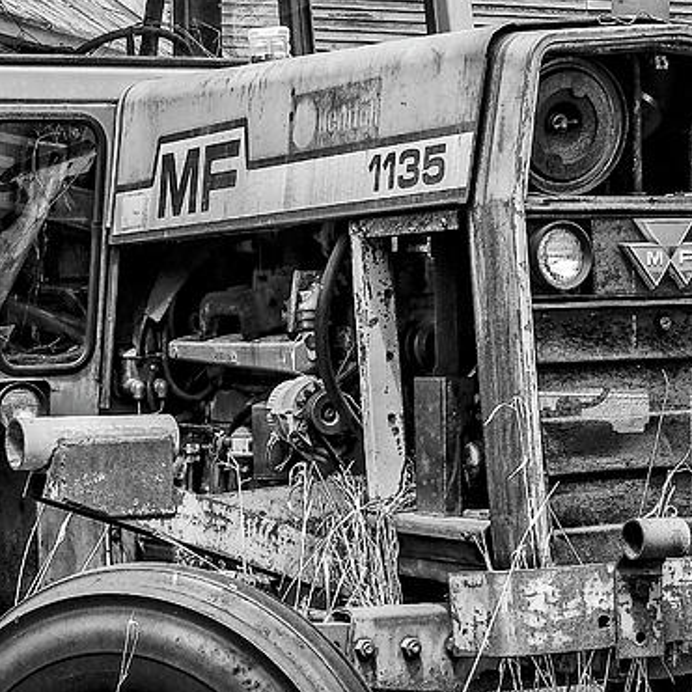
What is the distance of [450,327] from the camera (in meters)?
3.99

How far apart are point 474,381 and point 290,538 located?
509mm

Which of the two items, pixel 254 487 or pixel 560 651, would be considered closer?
pixel 560 651

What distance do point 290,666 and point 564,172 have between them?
3.71ft

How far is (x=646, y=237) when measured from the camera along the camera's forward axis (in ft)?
13.4

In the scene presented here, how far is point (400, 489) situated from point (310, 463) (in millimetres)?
263

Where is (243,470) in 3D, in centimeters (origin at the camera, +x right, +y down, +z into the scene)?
(-22, 27, 440)

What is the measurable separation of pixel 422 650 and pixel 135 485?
0.83 metres

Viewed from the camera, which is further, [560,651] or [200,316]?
[200,316]

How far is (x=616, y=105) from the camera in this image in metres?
4.02

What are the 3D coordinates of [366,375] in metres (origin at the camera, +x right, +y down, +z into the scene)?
(0.04, 0.06, 4.07)

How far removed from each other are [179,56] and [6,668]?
1797 millimetres

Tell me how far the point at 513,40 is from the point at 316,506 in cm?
102

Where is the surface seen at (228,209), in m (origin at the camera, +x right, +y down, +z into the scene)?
(-0.25, -0.29, 4.39)

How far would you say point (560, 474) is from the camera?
3.97 meters

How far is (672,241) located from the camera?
4121 millimetres

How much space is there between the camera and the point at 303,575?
4.10 m

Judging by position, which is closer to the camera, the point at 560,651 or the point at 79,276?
the point at 560,651

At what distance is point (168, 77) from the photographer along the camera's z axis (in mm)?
4698

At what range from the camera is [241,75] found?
4.44m

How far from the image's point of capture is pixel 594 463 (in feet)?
13.1
